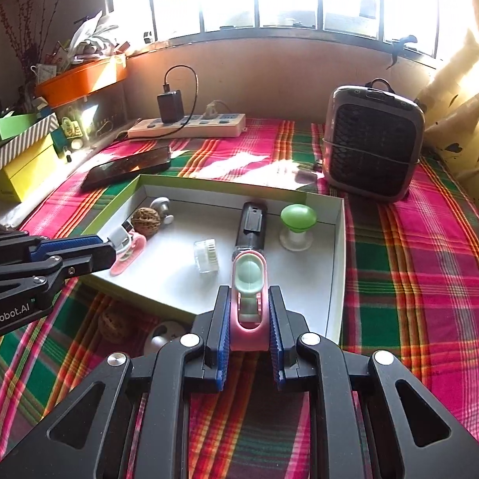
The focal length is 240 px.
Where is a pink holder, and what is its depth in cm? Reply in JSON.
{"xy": [244, 340], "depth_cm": 9.8}
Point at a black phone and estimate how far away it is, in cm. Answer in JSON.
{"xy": [151, 161], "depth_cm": 35.2}
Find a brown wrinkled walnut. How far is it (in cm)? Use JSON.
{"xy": [146, 222], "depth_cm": 23.0}
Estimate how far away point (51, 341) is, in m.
0.155
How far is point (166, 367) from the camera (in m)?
0.062
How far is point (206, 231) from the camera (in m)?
0.246
